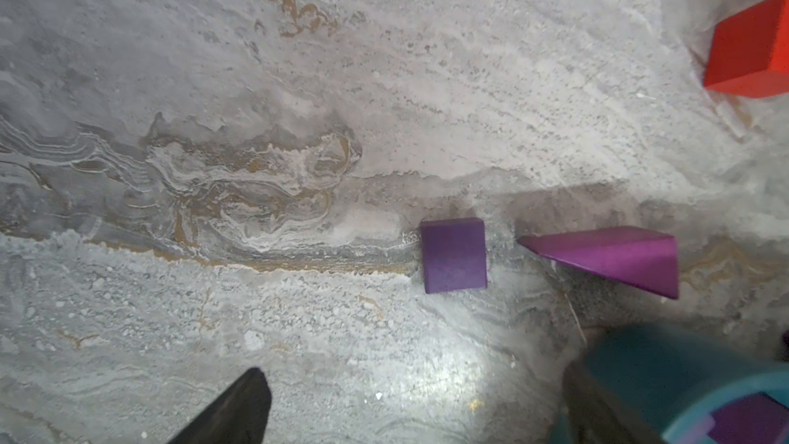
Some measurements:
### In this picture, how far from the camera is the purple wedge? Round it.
13 centimetres

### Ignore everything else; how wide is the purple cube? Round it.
3 centimetres

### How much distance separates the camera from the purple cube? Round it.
14 centimetres

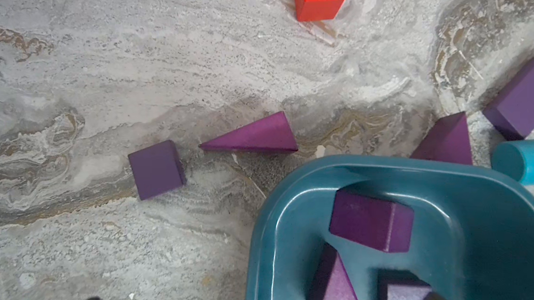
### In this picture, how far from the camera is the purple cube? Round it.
21 centimetres

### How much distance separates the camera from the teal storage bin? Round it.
17 centimetres

